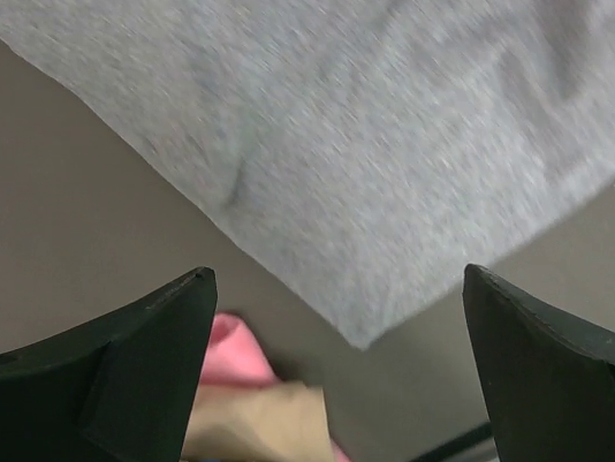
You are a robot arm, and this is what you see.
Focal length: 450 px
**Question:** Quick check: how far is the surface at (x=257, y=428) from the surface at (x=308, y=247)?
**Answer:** roughly 12 cm

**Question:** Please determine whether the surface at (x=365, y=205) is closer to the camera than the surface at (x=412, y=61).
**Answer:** no

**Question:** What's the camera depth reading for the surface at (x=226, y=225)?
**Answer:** roughly 28 cm

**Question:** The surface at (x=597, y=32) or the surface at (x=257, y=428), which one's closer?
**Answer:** the surface at (x=597, y=32)

